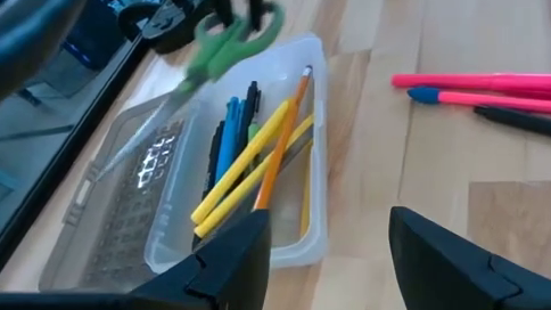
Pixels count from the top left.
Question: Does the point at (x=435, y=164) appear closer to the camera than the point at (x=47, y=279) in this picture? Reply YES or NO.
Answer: YES

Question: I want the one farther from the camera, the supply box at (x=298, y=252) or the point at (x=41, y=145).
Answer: the point at (x=41, y=145)

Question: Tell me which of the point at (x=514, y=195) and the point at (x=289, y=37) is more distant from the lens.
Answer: the point at (x=289, y=37)

